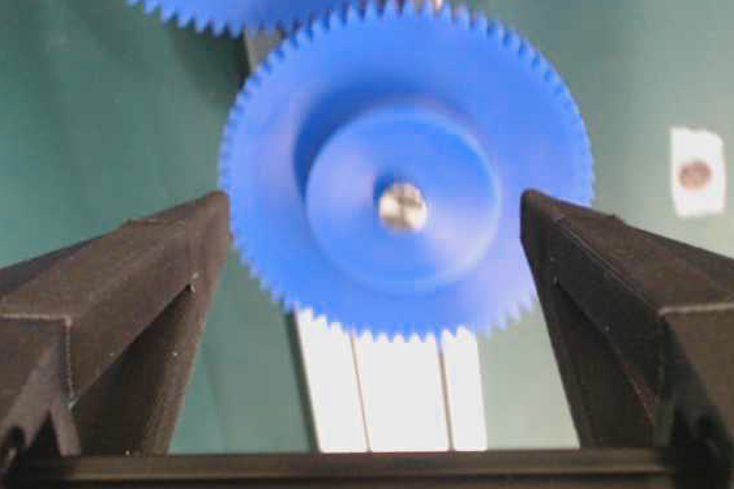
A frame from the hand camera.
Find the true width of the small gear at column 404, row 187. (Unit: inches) 4.0in
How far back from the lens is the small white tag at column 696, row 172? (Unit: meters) 0.295m
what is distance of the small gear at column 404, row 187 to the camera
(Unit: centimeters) 21.6cm
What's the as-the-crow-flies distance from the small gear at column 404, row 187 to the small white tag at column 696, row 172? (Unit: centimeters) 13.1cm
